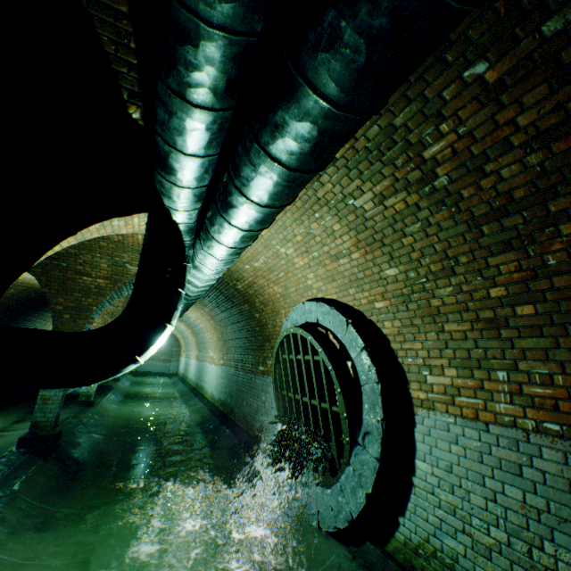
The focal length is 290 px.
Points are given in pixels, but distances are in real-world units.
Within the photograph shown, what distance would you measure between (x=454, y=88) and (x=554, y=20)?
0.53 m

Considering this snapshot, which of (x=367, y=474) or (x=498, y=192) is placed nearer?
(x=498, y=192)

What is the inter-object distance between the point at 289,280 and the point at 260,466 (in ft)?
14.0

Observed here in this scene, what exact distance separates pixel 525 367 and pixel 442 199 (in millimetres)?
1596

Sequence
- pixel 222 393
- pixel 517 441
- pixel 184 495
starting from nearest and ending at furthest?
pixel 517 441 → pixel 184 495 → pixel 222 393

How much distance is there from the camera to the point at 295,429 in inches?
214

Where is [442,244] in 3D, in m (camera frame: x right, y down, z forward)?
(1.56, -0.41, 2.85)

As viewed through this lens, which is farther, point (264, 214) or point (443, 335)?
point (443, 335)

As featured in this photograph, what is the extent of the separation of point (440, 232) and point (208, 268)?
284 cm

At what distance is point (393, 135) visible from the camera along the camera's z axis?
2.47 metres

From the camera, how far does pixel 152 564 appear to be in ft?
12.4

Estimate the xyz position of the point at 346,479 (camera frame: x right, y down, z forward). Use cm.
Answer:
(80, 255, 375)

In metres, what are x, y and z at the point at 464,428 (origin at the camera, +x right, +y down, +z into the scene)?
(1.75, 1.40, 2.79)

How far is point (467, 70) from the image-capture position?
1.89m

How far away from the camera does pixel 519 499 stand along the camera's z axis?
2314 millimetres

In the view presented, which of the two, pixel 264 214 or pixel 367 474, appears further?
pixel 367 474

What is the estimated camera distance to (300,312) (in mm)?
5383

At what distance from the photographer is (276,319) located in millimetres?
6949

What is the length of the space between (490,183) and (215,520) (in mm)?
5971

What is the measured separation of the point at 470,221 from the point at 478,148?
623 millimetres

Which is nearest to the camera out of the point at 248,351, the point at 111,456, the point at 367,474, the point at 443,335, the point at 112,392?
the point at 443,335

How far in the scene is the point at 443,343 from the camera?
10.1ft

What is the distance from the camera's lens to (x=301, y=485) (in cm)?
468
